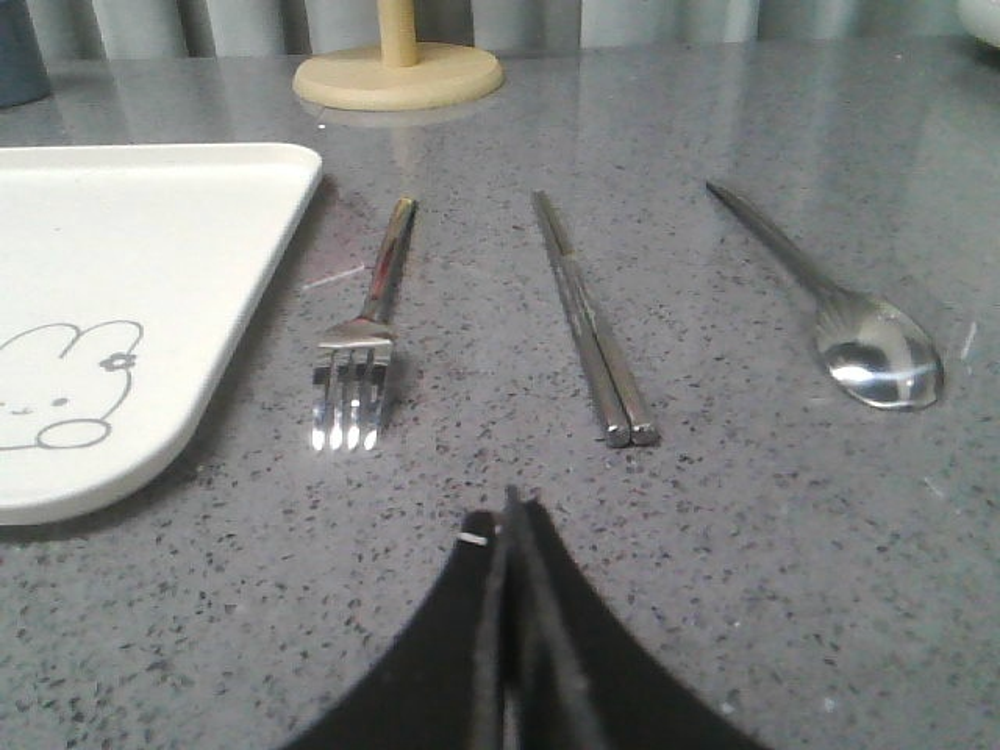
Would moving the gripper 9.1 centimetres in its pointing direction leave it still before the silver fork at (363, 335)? yes
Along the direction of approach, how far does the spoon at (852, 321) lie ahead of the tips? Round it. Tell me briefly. Close to 15 centimetres.
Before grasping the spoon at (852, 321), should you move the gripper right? yes
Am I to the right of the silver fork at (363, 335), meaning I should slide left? yes
